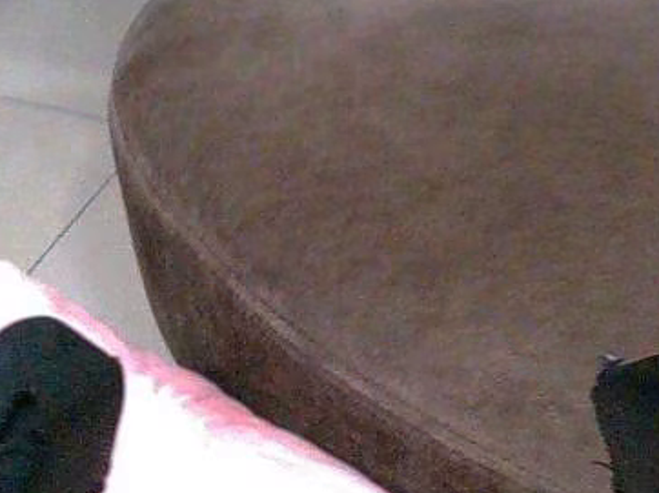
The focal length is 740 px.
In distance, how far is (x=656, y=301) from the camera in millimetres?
246

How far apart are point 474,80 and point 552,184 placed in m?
0.072

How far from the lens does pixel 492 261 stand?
26.3 cm

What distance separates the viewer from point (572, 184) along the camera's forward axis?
11.00 inches

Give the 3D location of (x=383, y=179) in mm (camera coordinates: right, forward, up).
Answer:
(21, 295, 26)

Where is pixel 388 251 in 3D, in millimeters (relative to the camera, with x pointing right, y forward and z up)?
(22, 274, -2)

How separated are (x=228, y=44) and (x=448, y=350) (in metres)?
0.213

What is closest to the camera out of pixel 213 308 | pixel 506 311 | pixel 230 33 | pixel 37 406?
pixel 37 406

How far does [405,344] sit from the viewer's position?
25.5 cm

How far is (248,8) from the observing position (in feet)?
1.354

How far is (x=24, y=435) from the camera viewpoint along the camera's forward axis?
0.229ft

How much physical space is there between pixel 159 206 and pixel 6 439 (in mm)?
270

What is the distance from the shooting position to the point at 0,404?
7.2 cm

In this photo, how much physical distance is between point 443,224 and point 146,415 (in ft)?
0.438

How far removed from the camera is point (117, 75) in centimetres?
41.1

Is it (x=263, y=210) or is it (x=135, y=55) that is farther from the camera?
(x=135, y=55)

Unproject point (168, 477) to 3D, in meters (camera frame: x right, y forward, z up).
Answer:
(-0.057, 0.256, -0.082)

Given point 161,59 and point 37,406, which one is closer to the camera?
point 37,406

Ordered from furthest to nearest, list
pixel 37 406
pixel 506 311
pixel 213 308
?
pixel 213 308 → pixel 506 311 → pixel 37 406

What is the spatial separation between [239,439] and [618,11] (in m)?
0.272

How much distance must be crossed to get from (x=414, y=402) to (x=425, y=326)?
0.026 m

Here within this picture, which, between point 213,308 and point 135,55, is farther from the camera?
point 135,55

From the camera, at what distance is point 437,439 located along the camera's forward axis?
9.66 inches
